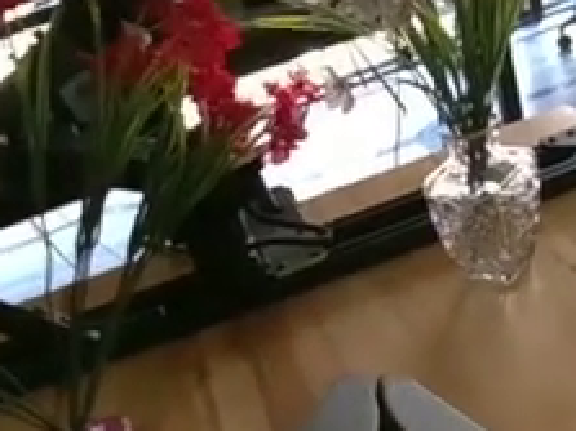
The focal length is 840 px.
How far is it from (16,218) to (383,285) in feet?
1.801

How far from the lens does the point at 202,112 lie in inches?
23.23

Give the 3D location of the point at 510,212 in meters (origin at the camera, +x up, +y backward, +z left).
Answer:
(0.002, -0.624, -0.166)

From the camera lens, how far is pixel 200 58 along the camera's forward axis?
0.572 m

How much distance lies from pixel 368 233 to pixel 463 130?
182 mm

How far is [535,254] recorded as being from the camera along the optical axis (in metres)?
0.680

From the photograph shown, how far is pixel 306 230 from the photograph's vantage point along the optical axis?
0.776 meters

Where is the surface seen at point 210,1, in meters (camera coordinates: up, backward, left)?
(0.141, -0.564, 0.051)

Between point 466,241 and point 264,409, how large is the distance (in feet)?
0.661

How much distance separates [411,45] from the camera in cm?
56.7

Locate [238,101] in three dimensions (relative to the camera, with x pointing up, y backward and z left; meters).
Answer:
(0.078, -0.591, 0.034)

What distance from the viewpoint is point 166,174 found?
23.45 inches

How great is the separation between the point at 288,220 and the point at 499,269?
0.219 m

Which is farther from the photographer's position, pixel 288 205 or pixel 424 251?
pixel 288 205

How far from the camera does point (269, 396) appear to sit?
2.014 ft

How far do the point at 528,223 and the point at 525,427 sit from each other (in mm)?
183

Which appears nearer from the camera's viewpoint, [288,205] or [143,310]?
[143,310]

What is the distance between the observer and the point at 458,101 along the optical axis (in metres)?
0.593

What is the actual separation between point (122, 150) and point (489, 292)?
298 mm

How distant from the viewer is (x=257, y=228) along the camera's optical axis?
0.782 metres
